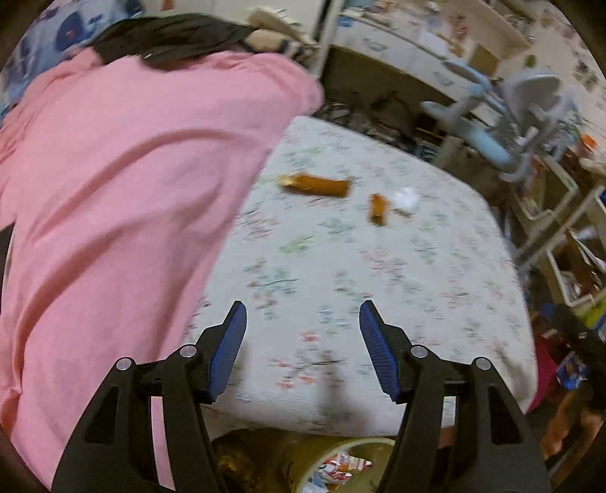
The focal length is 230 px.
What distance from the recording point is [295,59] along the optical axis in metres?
0.609

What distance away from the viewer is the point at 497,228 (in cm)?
39.4

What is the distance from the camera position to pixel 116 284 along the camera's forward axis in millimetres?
122

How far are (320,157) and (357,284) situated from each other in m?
0.217

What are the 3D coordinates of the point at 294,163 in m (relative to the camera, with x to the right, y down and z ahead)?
(-0.010, -0.118, 0.317)

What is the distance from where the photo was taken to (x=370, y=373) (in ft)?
0.550

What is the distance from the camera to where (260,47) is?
52.0 cm

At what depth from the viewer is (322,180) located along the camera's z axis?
28.4cm

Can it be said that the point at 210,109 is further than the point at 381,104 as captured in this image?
No

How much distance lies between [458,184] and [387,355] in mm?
546

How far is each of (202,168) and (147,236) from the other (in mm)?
102

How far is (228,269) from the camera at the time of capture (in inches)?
7.64

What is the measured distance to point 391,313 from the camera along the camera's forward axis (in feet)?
0.689

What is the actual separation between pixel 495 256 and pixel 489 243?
3.1 cm

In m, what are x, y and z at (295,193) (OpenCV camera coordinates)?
(-0.007, -0.065, 0.278)

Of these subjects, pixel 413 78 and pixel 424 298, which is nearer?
pixel 424 298

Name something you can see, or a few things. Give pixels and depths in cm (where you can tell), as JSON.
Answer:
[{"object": "short orange wrapper", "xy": [378, 209], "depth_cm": 28.1}, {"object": "long orange wrapper", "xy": [314, 185], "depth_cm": 27.9}, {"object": "yellowish bin", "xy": [341, 461]}, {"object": "pink duvet", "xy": [125, 197], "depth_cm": 14.4}, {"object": "crumpled white tissue", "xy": [406, 198], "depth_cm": 31.6}]
